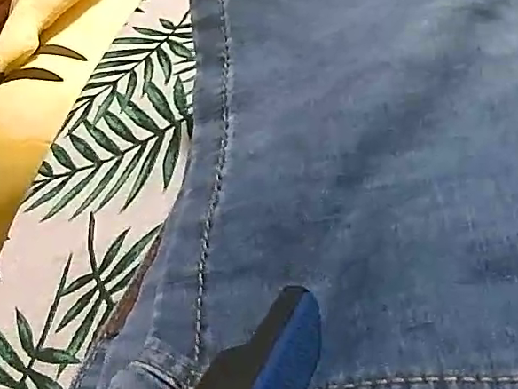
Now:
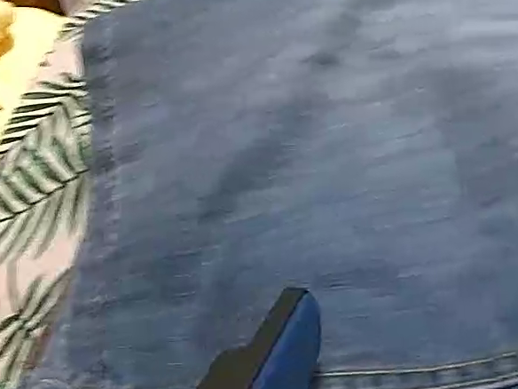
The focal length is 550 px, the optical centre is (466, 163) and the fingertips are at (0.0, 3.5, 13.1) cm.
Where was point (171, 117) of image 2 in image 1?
[295, 65]
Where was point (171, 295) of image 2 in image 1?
[292, 269]
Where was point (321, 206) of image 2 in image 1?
[479, 176]
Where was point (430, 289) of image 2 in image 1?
out of view
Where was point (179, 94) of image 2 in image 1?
[305, 40]
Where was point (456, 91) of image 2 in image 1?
out of view
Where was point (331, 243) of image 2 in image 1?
[490, 221]
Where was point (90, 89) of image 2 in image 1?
[199, 31]
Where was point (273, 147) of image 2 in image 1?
[421, 105]
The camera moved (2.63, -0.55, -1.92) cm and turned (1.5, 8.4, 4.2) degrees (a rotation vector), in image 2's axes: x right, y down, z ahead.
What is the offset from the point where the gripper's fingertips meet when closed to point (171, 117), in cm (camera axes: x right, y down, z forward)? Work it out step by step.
Same point in image 1: (295, 65)
Lens distortion: too large to triangulate
Depth by eye ≈ 18.1 cm
Right of the camera ≈ -10.8 cm
Down from the camera ≈ -1.7 cm
From the fingertips = (right, down, depth) - fingertips = (-10.8, -1.7, 18.1) - (0.0, 3.5, 13.1) = (-10.8, -5.2, 5.0) cm
Between the fingers? no
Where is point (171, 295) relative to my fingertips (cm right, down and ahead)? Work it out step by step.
Same point in image 1: (292, 269)
Lens distortion: too large to triangulate
Depth by eye ≈ 13.8 cm
Right of the camera ≈ -8.4 cm
Down from the camera ≈ 3.8 cm
From the fingertips = (right, down, depth) - fingertips = (-8.4, 3.8, 13.8) - (0.0, 3.5, 13.1) = (-8.4, 0.3, 0.7) cm
Between the fingers? no
